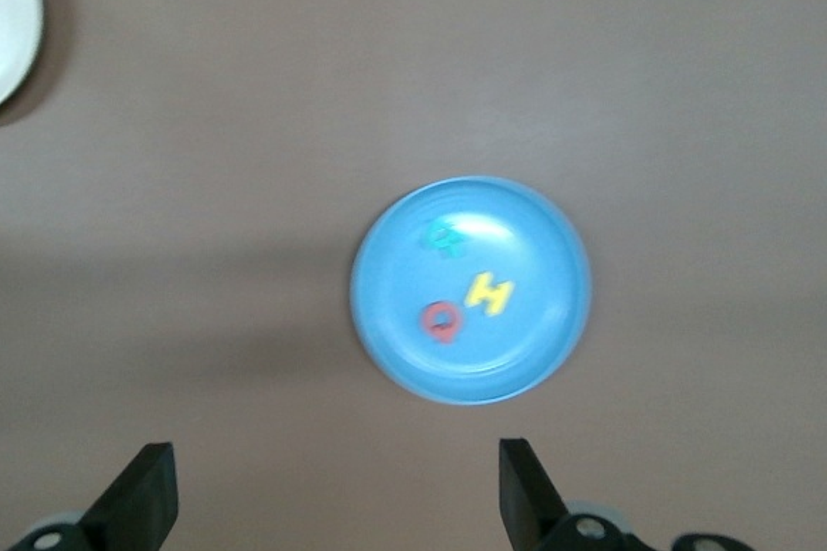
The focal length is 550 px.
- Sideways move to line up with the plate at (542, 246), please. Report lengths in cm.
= right by 15.8
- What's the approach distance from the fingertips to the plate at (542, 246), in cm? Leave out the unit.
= 31.6
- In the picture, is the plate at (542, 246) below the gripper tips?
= no
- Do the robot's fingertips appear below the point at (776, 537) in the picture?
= no
